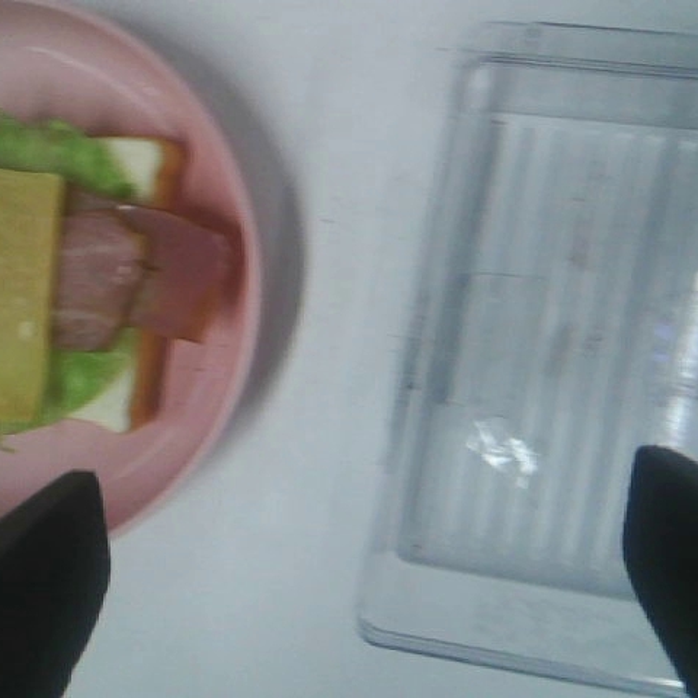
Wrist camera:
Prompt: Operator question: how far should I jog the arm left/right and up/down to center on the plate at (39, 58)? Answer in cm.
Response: left 11.4 cm; up 6.6 cm

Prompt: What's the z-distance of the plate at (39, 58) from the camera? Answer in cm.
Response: 27.7 cm

